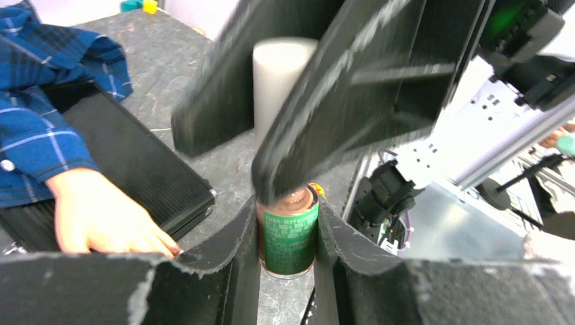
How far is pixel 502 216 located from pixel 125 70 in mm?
1008

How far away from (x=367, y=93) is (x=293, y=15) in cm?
3.4

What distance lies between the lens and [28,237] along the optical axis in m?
0.302

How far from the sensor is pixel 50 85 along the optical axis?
424 mm

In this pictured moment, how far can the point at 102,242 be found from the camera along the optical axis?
0.292 metres

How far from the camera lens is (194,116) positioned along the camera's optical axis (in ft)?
0.250

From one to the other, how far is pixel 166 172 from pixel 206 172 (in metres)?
0.111

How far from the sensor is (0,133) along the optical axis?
0.303 m

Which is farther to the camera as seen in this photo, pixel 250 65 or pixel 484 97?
pixel 484 97

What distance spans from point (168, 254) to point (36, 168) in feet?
1.072

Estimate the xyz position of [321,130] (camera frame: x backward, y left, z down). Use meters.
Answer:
(-0.071, -0.007, -0.008)

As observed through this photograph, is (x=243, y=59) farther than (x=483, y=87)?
No

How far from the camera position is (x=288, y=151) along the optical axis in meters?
0.063

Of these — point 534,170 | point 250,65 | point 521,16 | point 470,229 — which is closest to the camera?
point 250,65

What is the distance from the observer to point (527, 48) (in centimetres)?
19.3

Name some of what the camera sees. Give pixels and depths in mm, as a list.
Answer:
- black ribbed block (135,162): 409 mm
- small polish bottle (290,233): 106 mm

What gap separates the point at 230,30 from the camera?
0.079 meters

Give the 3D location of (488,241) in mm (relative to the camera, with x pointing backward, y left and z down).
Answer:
(-727, -491, 195)
